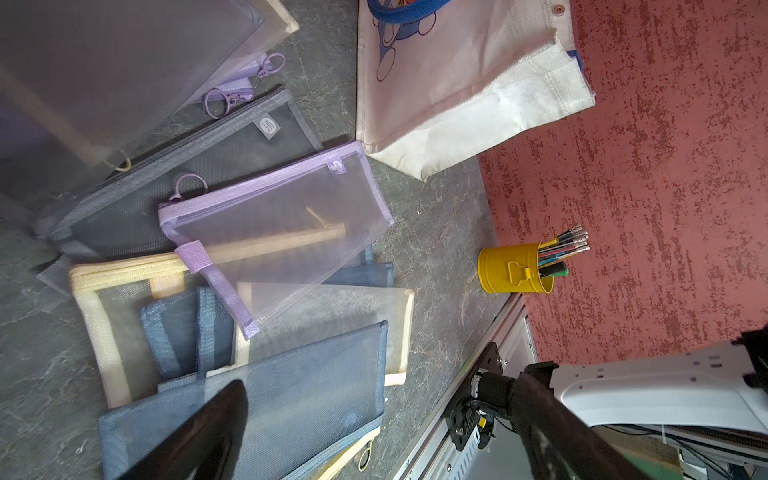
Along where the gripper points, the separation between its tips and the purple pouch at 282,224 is 18.4 cm.
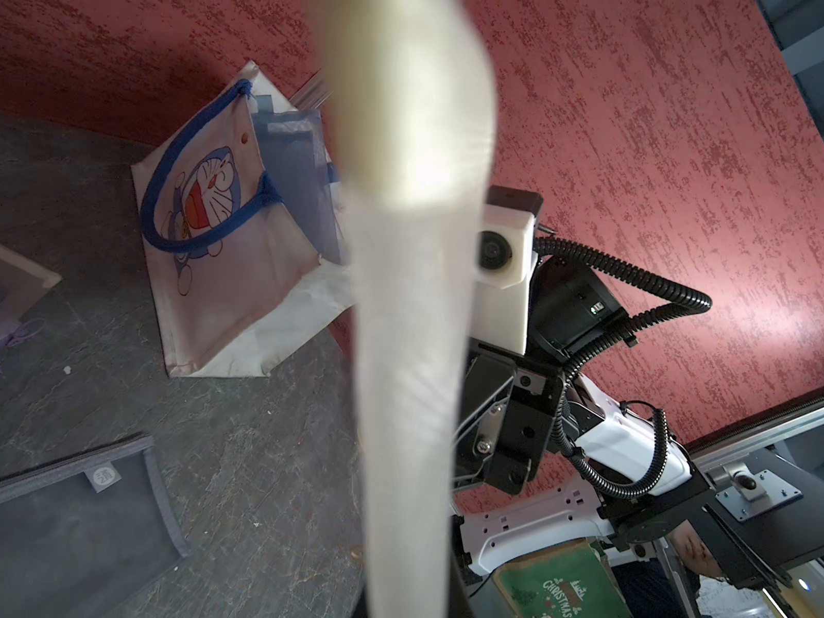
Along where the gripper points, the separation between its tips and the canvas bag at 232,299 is 29.2 cm.
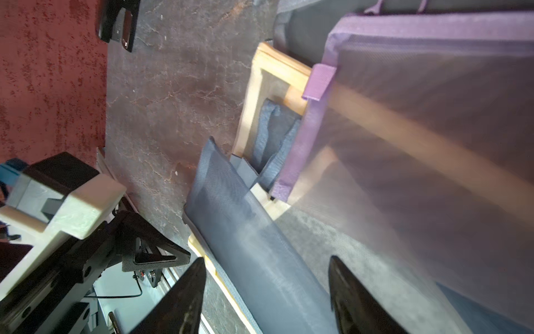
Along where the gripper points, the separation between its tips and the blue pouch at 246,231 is 6.0 cm.
